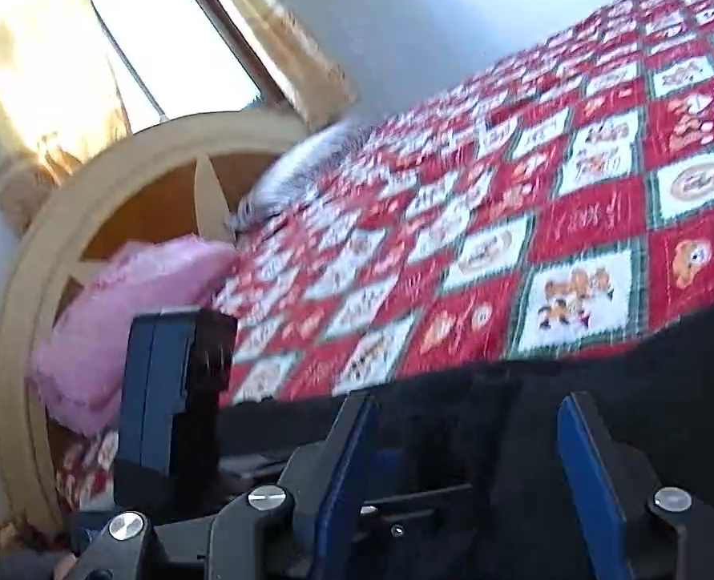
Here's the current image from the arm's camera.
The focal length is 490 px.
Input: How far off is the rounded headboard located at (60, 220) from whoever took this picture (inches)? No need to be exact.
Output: Maybe 51 in.
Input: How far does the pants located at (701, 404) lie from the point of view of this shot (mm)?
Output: It's 136 mm away.
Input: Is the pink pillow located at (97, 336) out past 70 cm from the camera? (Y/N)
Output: Y
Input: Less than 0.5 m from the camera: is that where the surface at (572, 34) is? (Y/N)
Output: N
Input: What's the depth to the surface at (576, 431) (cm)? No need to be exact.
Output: Around 9 cm.
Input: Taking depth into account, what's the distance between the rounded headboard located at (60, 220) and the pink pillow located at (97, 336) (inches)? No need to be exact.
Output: They're about 22 in apart.
